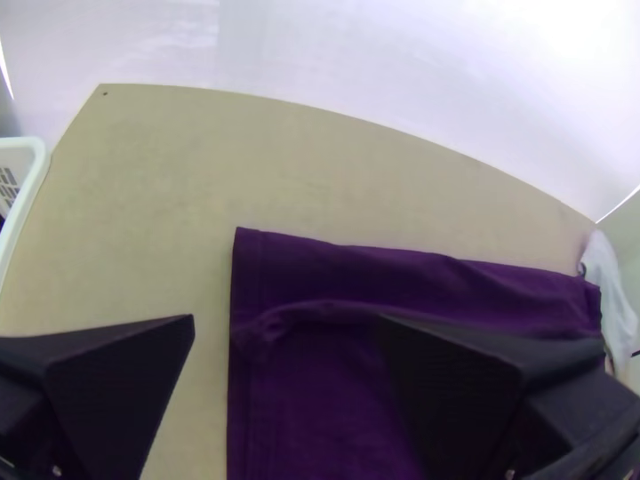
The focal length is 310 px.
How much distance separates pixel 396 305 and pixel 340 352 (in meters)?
0.067

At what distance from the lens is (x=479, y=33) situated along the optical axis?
37.5 cm

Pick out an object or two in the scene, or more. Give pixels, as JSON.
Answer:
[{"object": "white basket", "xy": [12, 241]}]

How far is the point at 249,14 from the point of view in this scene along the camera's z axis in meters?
0.366

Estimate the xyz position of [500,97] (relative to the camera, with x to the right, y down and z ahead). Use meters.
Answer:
(0.366, -0.278, 0.483)

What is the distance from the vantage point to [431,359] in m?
0.074

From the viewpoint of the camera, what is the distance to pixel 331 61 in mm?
448

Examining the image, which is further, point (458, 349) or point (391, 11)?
point (391, 11)

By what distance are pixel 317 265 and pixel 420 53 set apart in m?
0.416

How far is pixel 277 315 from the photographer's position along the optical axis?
221 mm

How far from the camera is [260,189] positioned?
1.006 feet

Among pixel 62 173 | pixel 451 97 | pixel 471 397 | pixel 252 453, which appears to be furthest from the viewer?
pixel 451 97

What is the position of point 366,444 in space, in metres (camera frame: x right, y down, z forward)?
(0.044, 0.170, 0.214)

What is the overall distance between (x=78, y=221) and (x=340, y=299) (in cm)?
25.7

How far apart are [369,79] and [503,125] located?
31.9 centimetres

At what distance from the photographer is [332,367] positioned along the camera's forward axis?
0.777ft

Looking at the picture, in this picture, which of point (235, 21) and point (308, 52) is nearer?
point (235, 21)

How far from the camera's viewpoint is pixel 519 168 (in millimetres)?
647
